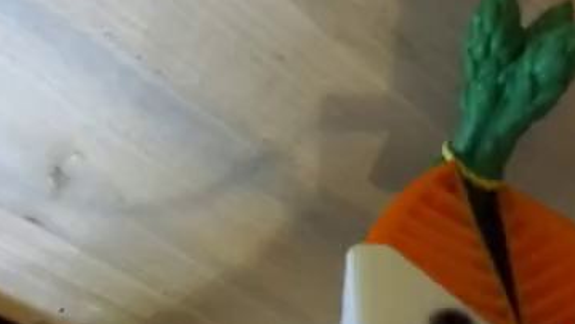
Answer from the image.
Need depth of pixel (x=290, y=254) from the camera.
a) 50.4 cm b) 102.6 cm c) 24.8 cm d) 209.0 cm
c
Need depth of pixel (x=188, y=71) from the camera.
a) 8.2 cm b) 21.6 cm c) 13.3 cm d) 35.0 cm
b
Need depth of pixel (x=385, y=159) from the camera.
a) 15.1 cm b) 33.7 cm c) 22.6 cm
c
